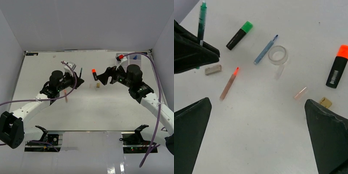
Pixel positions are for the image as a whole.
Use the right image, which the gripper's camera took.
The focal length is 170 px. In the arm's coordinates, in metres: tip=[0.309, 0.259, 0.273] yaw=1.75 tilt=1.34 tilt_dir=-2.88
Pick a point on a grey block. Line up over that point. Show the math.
Grey block: at (213, 69)
Where the gripper would land: (302, 138)
Offset right in the picture ≈ -0.246 m
Offset up in the picture ≈ 0.210 m
Picture right, in the arm's axes = (cos(yaw), sin(yaw)) = (cos(1.75), sin(1.75)) = (-0.178, 0.984)
Picture up, in the arm's axes = (-sin(yaw), cos(yaw)) = (-0.984, -0.178)
Move = offset right × picture right + offset up × picture up = -0.246 × (-0.178, 0.984) + 0.210 × (-0.984, -0.178) = (-0.163, -0.279) m
New position = tip + move = (0.309, 0.259) + (-0.163, -0.279) = (0.146, -0.020) m
Distance to move = √((-0.163)² + (-0.279)²) = 0.323 m
Lined up already (within 0.02 m)? 0.323 ≥ 0.02, so no
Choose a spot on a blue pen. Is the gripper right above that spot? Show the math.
Blue pen: at (266, 49)
Where the gripper would land: (302, 138)
Offset right in the picture ≈ -0.075 m
Offset up in the picture ≈ 0.241 m
Picture right, in the arm's axes = (cos(yaw), sin(yaw)) = (cos(1.75), sin(1.75)) = (-0.178, 0.984)
Picture up, in the arm's axes = (-sin(yaw), cos(yaw)) = (-0.984, -0.178)
Move = offset right × picture right + offset up × picture up = -0.075 × (-0.178, 0.984) + 0.241 × (-0.984, -0.178) = (-0.224, -0.117) m
New position = tip + move = (0.309, 0.259) + (-0.224, -0.117) = (0.085, 0.142) m
Distance to move = √((-0.224)² + (-0.117)²) = 0.253 m
Lined up (within 0.02 m)? 0.253 ≥ 0.02, so no
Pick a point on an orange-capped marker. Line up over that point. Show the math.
Orange-capped marker: at (337, 66)
Where the gripper would land: (302, 138)
Offset right in the picture ≈ 0.097 m
Offset up in the picture ≈ 0.149 m
Picture right, in the arm's axes = (cos(yaw), sin(yaw)) = (cos(1.75), sin(1.75)) = (-0.178, 0.984)
Picture up, in the arm's axes = (-sin(yaw), cos(yaw)) = (-0.984, -0.178)
Move = offset right × picture right + offset up × picture up = 0.097 × (-0.178, 0.984) + 0.149 × (-0.984, -0.178) = (-0.164, 0.069) m
New position = tip + move = (0.309, 0.259) + (-0.164, 0.069) = (0.145, 0.328) m
Distance to move = √((-0.164)² + 0.069²) = 0.178 m
Lined up already (within 0.02 m)? 0.178 ≥ 0.02, so no
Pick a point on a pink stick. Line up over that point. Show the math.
Pink stick: at (229, 84)
Where the gripper would land: (302, 138)
Offset right in the picture ≈ -0.190 m
Offset up in the picture ≈ 0.154 m
Picture right, in the arm's axes = (cos(yaw), sin(yaw)) = (cos(1.75), sin(1.75)) = (-0.178, 0.984)
Picture up, in the arm's axes = (-sin(yaw), cos(yaw)) = (-0.984, -0.178)
Move = offset right × picture right + offset up × picture up = -0.190 × (-0.178, 0.984) + 0.154 × (-0.984, -0.178) = (-0.118, -0.214) m
New position = tip + move = (0.309, 0.259) + (-0.118, -0.214) = (0.191, 0.045) m
Distance to move = √((-0.118)² + (-0.214)²) = 0.244 m
Lined up already (within 0.02 m)? 0.244 ≥ 0.02, so no
